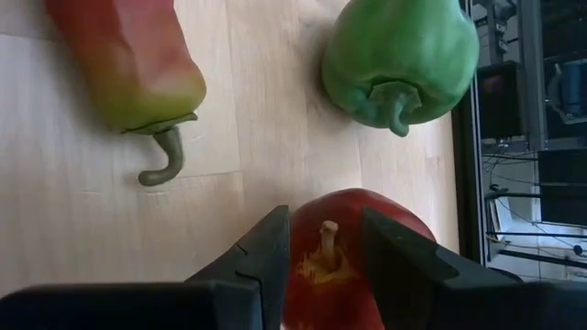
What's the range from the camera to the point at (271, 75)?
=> 6.3in
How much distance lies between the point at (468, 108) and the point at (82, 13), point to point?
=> 12.6in
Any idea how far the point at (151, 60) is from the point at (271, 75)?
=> 3.1in
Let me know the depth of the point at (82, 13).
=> 3.2in
